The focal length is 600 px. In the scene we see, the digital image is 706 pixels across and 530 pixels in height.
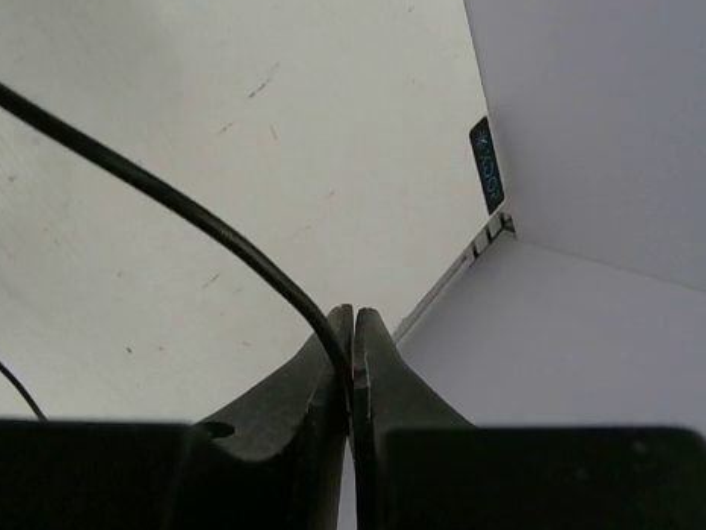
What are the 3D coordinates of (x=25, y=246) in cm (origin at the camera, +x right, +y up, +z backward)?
(-17.6, 1.0, -32.4)

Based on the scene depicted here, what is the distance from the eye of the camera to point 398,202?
53.2cm

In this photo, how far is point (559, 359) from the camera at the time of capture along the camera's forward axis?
0.579 meters

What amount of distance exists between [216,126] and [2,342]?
175 millimetres

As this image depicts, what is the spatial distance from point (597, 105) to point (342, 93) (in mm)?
232

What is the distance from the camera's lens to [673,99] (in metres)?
0.461

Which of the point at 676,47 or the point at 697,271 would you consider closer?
the point at 676,47

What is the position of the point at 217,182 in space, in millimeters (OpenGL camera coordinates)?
(-89, 54, -397)

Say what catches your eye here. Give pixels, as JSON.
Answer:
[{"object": "cable", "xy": [120, 166]}]

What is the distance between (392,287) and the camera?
56.0cm

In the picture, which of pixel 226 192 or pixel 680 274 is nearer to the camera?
pixel 226 192

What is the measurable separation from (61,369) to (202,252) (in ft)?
0.361

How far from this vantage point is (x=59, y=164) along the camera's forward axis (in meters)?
0.325

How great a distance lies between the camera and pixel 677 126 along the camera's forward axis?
0.475 metres

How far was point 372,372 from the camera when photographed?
100 millimetres

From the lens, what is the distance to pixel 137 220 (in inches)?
14.38

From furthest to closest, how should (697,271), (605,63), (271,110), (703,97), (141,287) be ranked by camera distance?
(697,271), (605,63), (703,97), (271,110), (141,287)

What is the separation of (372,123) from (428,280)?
0.185 m
